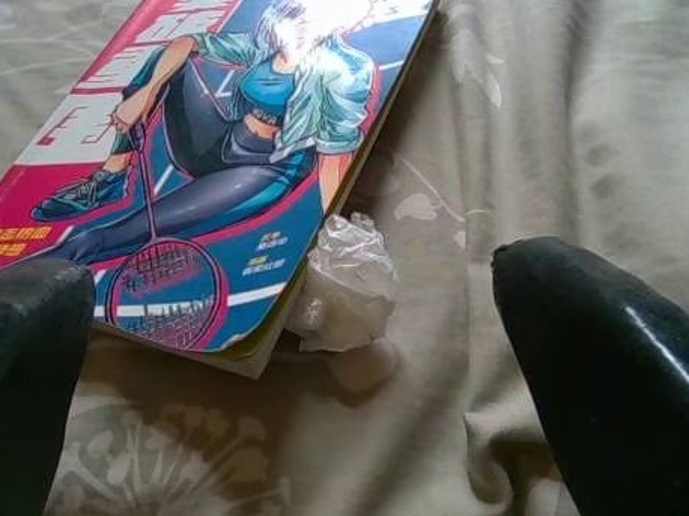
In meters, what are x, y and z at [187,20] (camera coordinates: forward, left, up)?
(0.273, 0.075, 0.113)

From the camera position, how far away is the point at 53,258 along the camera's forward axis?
0.213 meters

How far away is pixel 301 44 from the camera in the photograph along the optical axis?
254 mm

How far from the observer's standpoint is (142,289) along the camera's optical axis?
202 millimetres

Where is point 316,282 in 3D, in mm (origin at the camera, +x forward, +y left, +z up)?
(198, 10, -8)

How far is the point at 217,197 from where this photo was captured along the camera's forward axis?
0.218m

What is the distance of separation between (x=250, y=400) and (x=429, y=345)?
6.1 cm

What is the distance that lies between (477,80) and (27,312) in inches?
8.51

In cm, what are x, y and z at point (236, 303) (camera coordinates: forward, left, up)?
(19.3, 3.6, -1.5)

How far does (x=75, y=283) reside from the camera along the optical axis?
8.7 centimetres

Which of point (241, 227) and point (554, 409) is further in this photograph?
point (241, 227)

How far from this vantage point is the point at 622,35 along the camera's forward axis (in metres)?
0.255

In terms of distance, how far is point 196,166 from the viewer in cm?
22.7

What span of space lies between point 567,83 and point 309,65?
4.12 inches

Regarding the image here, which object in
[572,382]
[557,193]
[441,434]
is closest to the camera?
[572,382]

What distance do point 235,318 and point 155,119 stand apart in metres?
0.104

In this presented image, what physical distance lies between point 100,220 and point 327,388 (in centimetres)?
10.7

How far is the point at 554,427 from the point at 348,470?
107mm

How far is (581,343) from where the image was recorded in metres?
0.080

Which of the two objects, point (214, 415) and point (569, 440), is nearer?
point (569, 440)

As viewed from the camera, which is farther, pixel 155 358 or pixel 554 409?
pixel 155 358

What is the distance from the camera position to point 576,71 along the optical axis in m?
0.246

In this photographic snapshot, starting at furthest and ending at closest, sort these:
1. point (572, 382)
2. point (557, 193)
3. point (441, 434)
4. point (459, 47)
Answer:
point (459, 47)
point (557, 193)
point (441, 434)
point (572, 382)
